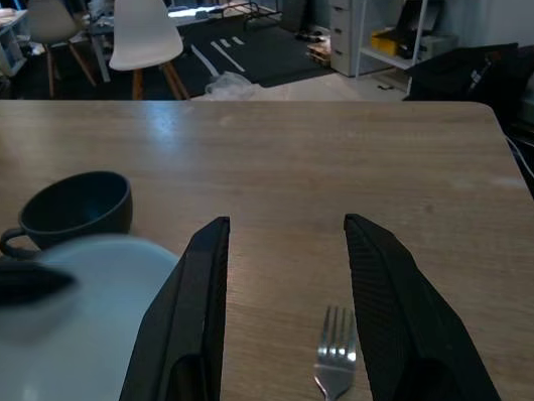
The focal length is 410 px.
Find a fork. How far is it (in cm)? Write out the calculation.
Location: (336, 352)
Edge pixels: (317, 362), (354, 367)
Apparent size = √((354 - 317)² + (367 - 362)²) = 37 px
True size ≈ 2.2 cm
Depth = focal length · true size / apparent size = 410 · 2.2 / 37 = 24.4 cm
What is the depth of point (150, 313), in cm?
7.4
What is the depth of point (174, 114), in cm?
63.0
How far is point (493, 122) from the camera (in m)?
0.466
